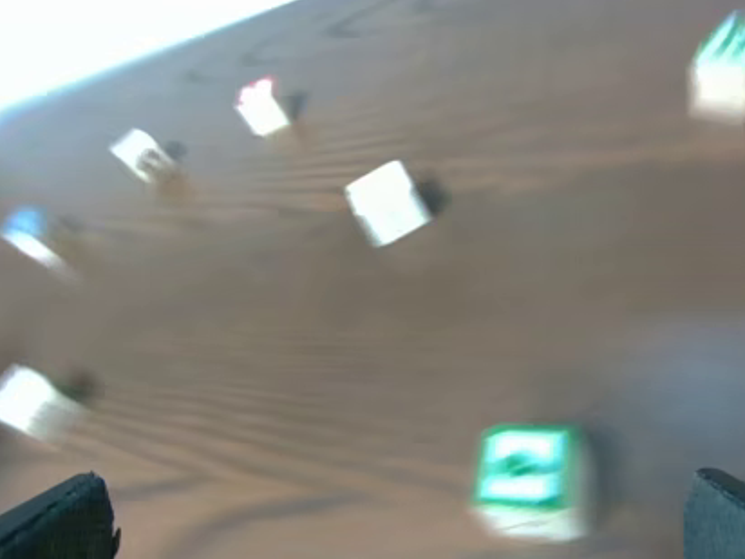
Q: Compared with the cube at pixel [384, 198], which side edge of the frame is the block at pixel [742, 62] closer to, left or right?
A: Right
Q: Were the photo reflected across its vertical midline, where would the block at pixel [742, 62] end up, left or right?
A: Left
